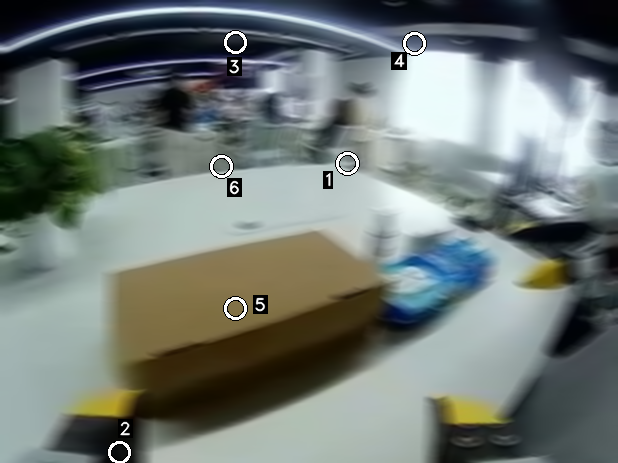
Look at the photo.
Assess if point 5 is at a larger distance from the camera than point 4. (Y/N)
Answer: N.
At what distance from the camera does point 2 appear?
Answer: 0.05 m.
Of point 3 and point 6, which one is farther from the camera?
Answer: Point 3.
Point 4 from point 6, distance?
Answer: 4.11 m.
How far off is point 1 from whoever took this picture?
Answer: 3.24 m.
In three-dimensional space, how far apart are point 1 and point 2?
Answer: 3.33 m.
